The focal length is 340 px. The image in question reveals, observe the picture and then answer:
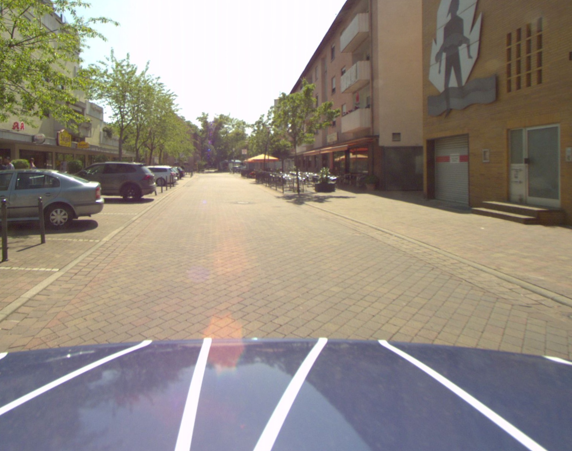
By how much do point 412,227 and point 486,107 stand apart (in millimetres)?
5020

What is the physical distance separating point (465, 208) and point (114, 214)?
12131 mm

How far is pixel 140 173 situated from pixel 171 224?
4.77 m

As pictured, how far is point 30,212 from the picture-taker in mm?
6726

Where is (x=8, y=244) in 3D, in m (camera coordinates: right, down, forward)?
(-5.80, 0.48, 6.20)

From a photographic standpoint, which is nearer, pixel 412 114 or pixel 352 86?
pixel 412 114

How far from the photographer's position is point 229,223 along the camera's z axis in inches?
368

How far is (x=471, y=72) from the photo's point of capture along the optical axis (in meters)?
12.1

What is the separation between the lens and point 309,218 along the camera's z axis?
36.7 ft

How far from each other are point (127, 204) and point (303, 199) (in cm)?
843

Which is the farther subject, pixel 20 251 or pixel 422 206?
pixel 422 206

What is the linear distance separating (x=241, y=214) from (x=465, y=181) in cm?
805

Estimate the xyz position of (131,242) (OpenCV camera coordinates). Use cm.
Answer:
(-346, 43, 715)

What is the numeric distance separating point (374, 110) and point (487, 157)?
32.3ft

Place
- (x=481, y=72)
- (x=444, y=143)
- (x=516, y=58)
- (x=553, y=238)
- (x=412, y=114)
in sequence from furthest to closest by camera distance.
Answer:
1. (x=412, y=114)
2. (x=444, y=143)
3. (x=481, y=72)
4. (x=516, y=58)
5. (x=553, y=238)

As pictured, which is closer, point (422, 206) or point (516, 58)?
point (516, 58)

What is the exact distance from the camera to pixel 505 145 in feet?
36.5

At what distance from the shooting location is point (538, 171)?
1033 cm

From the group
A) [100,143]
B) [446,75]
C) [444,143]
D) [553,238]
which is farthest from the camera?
[100,143]

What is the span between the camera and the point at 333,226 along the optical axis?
996 centimetres

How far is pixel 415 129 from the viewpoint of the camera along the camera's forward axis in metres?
20.3

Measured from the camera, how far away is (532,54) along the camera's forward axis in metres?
9.85

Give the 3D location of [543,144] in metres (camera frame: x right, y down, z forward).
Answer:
(6.16, -2.13, 9.99)
